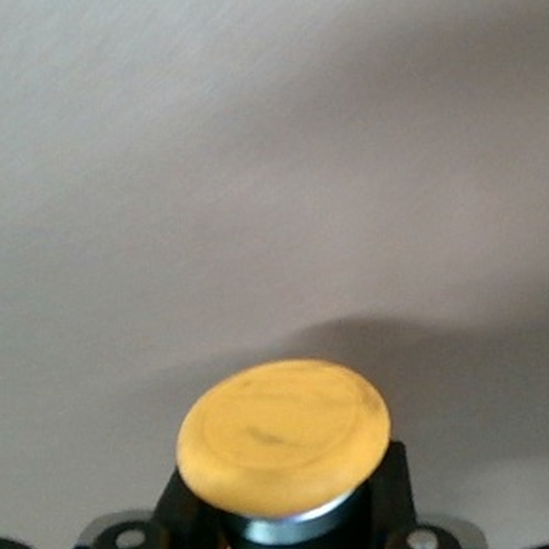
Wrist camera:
[request] For this image, determine the depth of the yellow-capped button at column 283, row 437. [inches] A rough figure will do. Reply in plain English.
[reply] About 5 inches.
[request] How about the yellow-capped button at column 283, row 437, does it exceed 2.2 inches across?
[reply] no
